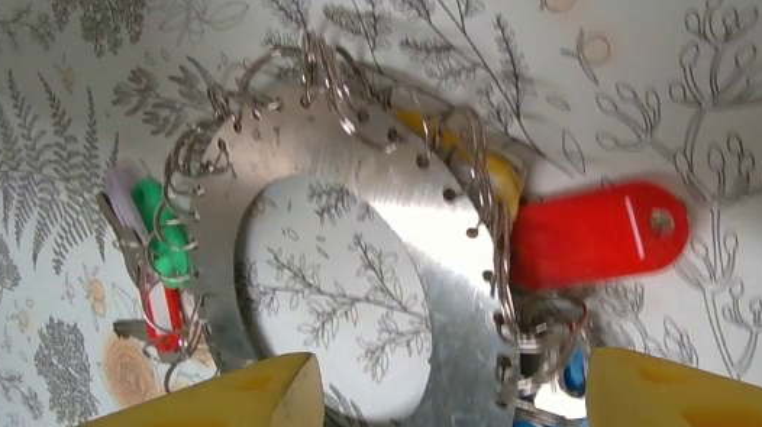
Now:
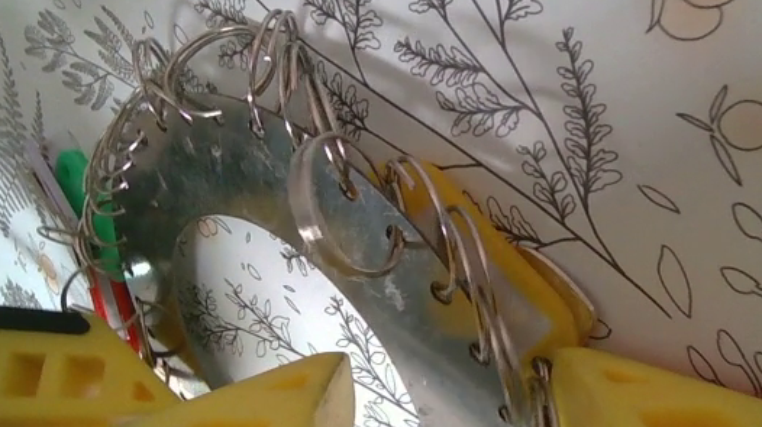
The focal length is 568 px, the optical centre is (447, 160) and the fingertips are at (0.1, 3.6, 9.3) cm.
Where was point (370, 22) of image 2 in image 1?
[383, 33]
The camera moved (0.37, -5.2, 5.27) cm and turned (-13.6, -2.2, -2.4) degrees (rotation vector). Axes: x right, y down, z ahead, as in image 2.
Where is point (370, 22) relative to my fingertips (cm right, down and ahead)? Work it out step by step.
Same point in image 1: (383, 33)
Lens distortion: small
Without the rotation = (383, 33) rotated by (13.6, 2.2, 2.4) degrees = (409, -121)
Disparity in y = -121 - 22 = -143 px
Pixels from centre = -121 - 160 = -281 px
Depth = (focal length * move down - pixels from centre * move ahead) / disparity = (568 * (-5.2) - (-281) * 5.27) / (-143) = (-2953.6 - (-1480.87)) / (-143) = -1472.73 / (-143) = 10.3 cm
Right of the camera = (x - centre x) * depth / focal length = (370 - 447) * 10.3 / 568 = -1.4 cm
Down from the camera = (y - centre y) * depth / focal length = (22 - 160) * 10.3 / 568 = -2.5 cm
Offset = (right, down, depth) - fingertips = (-1.4, -2.5, 10.3) - (0.1, 3.6, 9.3) = (-1.5, -6.1, 1.0) cm
Would the fingertips close on that exact spot? no
